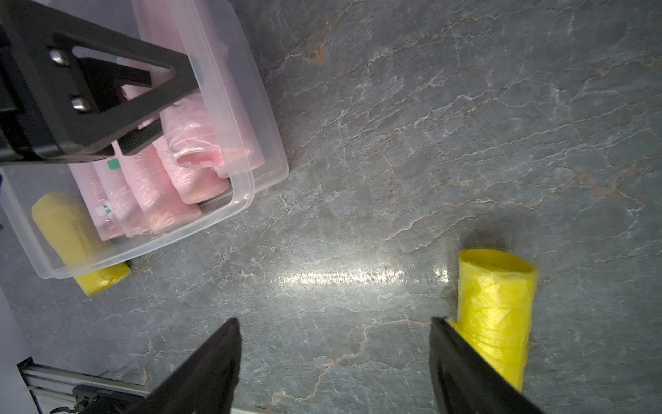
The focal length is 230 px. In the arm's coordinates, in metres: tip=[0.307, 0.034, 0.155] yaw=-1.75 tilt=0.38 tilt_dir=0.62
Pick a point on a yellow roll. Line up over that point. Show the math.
Yellow roll: at (495, 307)
Going straight down, the gripper lands at: (373, 226)
Gap right in the picture: about 0.095 m
Gap up in the picture: about -0.034 m
Picture right, in the arm's axes = (cos(yaw), sin(yaw)) = (cos(-1.75), sin(-1.75)) = (-0.178, -0.984)
Picture up, in the arm's axes = (-sin(yaw), cos(yaw)) = (0.984, -0.178)
Move = gap right * picture right + gap up * picture up = 0.095 * (-0.178, -0.984) + (-0.034) * (0.984, -0.178) = (-0.050, -0.087) m
New position = tip + move = (0.307, 0.034) + (-0.050, -0.087) = (0.257, -0.053) m
Length of the move = sqrt((-0.050)^2 + (-0.087)^2) = 0.100 m
Lined up before the move (within 0.02 m)? 0.100 >= 0.02, so no
